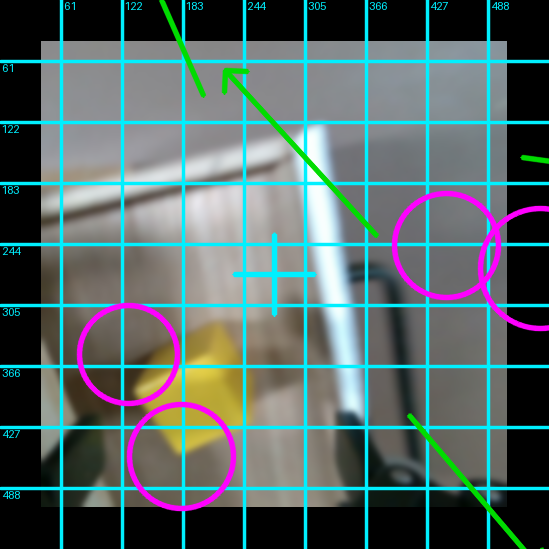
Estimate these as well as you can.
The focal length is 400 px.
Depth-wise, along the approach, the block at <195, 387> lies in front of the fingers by 46 millimetres.
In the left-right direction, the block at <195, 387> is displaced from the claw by 15 millimetres to the left.
